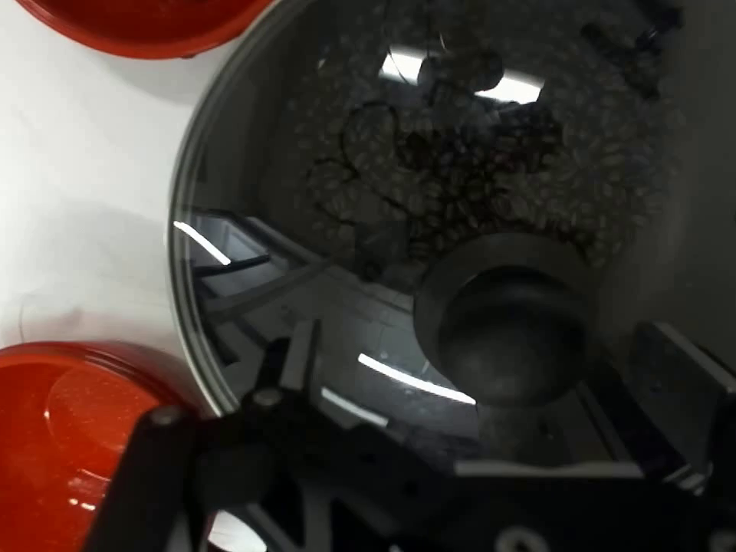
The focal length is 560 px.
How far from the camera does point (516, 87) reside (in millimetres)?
251

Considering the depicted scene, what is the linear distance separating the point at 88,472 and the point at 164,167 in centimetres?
21.2

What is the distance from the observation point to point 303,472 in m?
0.096

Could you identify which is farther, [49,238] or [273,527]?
[49,238]

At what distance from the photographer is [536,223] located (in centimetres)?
26.7

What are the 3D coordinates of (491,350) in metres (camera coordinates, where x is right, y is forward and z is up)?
(0.036, 0.162, -0.022)

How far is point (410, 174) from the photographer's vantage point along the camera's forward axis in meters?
0.268

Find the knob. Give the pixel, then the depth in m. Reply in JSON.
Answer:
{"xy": [512, 338], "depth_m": 0.161}

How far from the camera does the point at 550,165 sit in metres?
0.260

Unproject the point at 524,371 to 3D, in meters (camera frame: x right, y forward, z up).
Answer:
(0.045, 0.161, -0.027)

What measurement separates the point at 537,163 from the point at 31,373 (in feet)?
1.006

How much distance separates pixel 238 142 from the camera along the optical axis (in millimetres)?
236

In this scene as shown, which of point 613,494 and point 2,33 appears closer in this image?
point 613,494

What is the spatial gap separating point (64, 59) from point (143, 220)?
9.2 cm

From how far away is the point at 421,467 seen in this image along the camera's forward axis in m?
0.089

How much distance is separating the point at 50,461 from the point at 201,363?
20.3 centimetres

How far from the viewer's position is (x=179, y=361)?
354 mm

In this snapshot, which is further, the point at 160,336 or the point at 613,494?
the point at 160,336
